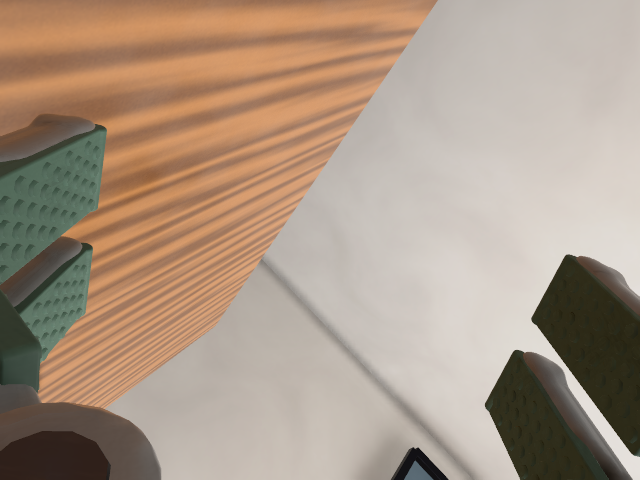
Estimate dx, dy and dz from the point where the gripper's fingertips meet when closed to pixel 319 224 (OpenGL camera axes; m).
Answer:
(-0.002, 0.060, -1.479)

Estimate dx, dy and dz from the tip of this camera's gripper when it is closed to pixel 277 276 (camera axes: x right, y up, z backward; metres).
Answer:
(-0.153, -0.120, -1.687)

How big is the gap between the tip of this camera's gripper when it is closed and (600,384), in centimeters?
6.6

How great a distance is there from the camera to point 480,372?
4.893 feet

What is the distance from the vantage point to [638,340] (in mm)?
97

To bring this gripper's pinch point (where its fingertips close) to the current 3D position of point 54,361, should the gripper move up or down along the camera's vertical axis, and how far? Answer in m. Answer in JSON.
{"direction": "down", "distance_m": 0.105}

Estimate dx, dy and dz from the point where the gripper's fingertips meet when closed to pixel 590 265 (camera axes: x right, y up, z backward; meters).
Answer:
(0.064, 0.005, 0.010)

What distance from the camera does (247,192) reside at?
528 mm

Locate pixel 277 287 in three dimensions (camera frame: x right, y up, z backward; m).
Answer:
(-0.150, -0.168, -1.785)

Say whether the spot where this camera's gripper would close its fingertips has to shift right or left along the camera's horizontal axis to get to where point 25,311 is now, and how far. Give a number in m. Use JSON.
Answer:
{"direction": "left", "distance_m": 0.056}

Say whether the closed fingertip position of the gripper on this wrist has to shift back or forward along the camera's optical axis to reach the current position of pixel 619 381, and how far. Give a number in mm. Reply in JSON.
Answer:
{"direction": "back", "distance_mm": 30}

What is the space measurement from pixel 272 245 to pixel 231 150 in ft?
4.455

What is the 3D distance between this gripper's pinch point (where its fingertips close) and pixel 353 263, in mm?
1471

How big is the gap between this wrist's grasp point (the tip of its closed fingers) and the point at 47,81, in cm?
16.9

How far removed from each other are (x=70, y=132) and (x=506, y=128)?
3.922 feet

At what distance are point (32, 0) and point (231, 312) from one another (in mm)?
1493

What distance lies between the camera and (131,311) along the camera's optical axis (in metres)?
0.539

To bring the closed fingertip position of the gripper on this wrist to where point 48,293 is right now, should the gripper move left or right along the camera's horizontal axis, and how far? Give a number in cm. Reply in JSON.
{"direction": "left", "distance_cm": 5.7}

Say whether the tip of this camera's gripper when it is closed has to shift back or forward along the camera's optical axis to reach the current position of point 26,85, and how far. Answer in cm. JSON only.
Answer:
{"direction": "forward", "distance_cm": 8.3}

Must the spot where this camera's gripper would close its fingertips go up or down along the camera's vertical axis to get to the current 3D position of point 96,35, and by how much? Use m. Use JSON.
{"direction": "up", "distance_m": 0.100}
